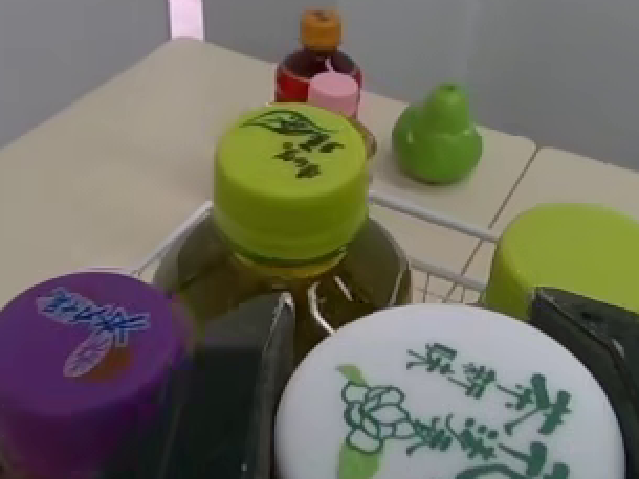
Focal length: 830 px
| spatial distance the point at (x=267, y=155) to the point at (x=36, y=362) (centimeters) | 6.3 |
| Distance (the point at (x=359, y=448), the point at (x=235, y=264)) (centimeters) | 10.9 |
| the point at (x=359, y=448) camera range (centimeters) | 7.0 |
